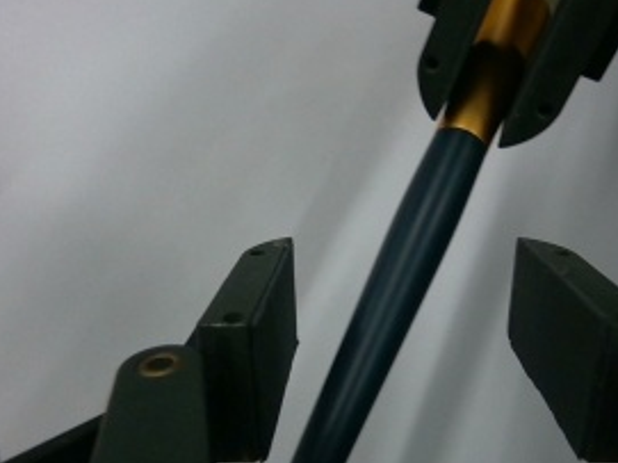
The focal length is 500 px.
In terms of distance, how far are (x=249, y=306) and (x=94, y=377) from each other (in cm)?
10.8

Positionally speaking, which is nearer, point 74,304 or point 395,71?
point 74,304

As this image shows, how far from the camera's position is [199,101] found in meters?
0.23

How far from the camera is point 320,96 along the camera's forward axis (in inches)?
9.16

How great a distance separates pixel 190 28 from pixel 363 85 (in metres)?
0.10

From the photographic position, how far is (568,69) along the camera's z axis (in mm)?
92

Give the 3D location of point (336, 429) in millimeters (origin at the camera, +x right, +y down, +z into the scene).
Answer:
(5, 35, 85)

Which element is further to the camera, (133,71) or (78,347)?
(133,71)

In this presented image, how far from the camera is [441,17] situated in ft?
0.32

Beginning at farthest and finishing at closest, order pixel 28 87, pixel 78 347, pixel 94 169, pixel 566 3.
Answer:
pixel 28 87, pixel 94 169, pixel 78 347, pixel 566 3

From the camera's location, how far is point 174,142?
0.22 m

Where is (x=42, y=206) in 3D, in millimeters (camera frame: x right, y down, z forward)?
(-102, -9, 203)

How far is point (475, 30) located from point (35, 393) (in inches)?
6.40

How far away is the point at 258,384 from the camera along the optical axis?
0.253 feet

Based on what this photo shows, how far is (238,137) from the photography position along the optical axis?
0.722 feet

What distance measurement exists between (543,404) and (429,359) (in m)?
0.04

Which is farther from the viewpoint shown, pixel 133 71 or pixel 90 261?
pixel 133 71

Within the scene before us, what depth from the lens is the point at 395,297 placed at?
3.78 inches

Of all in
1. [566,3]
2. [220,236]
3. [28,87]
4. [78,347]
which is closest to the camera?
[566,3]

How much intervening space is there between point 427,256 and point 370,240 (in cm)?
9.0

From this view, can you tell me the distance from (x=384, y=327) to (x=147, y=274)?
0.12 metres

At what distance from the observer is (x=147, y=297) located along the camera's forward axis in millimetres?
179

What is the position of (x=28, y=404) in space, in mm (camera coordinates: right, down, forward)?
(-85, 53, 160)
